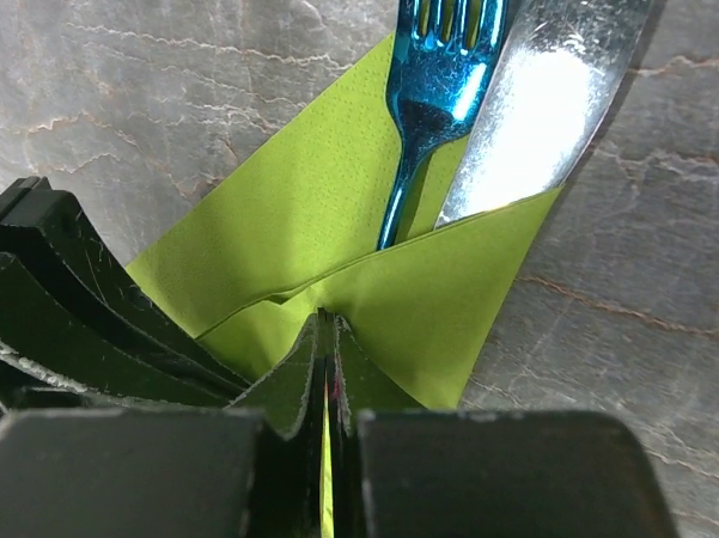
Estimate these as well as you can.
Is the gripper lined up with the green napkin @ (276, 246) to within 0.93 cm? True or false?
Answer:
false
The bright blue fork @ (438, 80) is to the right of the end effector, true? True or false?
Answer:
true
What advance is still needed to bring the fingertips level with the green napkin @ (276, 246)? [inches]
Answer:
About 1.0 in.
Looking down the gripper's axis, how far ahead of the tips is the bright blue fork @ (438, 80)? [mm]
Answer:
Around 14 mm to go.
